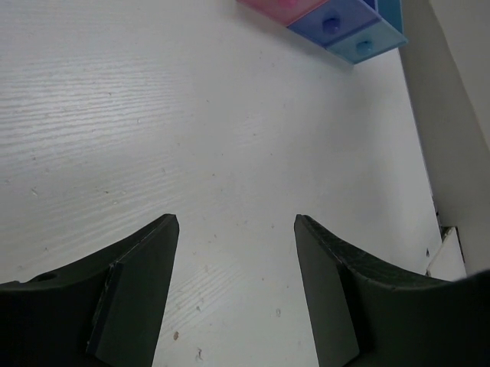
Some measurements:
the pink container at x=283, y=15 left/right of gripper ... right
jaw tips to the pink container forward along the gripper's axis ... 26.2 centimeters
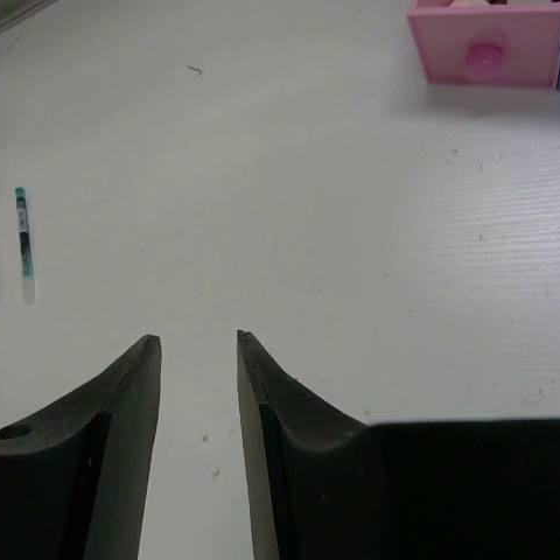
the pink container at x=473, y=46 left/right of gripper ... right
jaw tips to the green pen forward along the gripper's axis ... 30.0 centimeters
